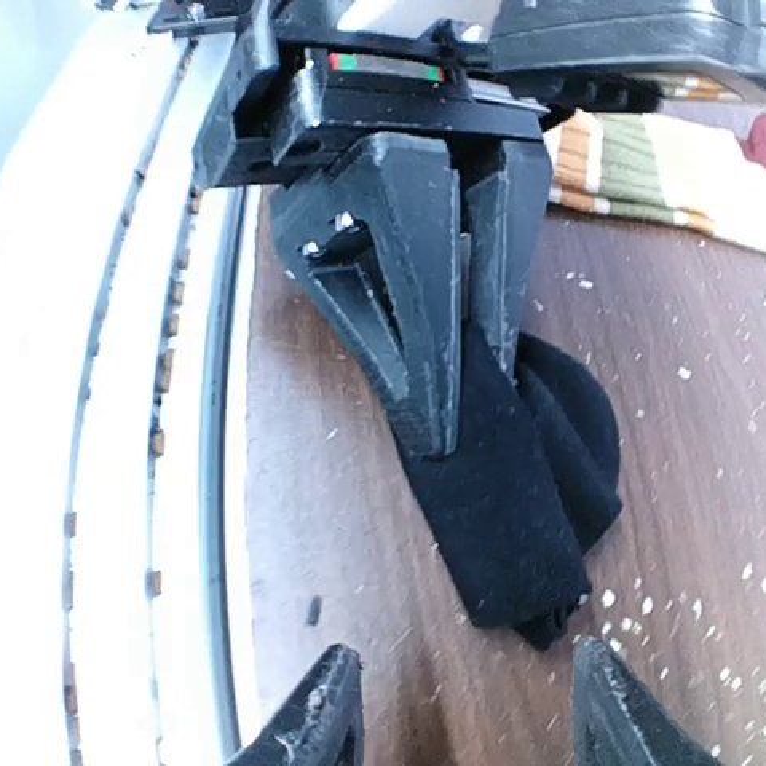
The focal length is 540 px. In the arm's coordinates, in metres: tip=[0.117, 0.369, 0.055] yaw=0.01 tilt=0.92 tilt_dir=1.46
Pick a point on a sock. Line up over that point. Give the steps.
Sock: pixel (656, 168)
Where the gripper would land: (440, 666)
Offset right in the picture ≈ 0.099 m
Offset up in the picture ≈ 0.201 m
Picture right, in the arm's axes = (cos(yaw), sin(yaw)) = (cos(0.01), sin(0.01)) = (1.000, 0.010)
Picture up, in the arm's axes = (-sin(yaw), cos(yaw)) = (-0.010, 1.000)
Move = offset right × picture right + offset up × picture up = 0.099 × (1.000, 0.010) + 0.201 × (-0.010, 1.000) = (0.097, 0.202) m
New position = tip + move = (0.117, 0.369) + (0.097, 0.202) = (0.214, 0.571) m
Length of the move = √(0.097² + 0.202²) = 0.224 m
Lined up before the move (within 0.02 m)? 0.224 ≥ 0.02, so no
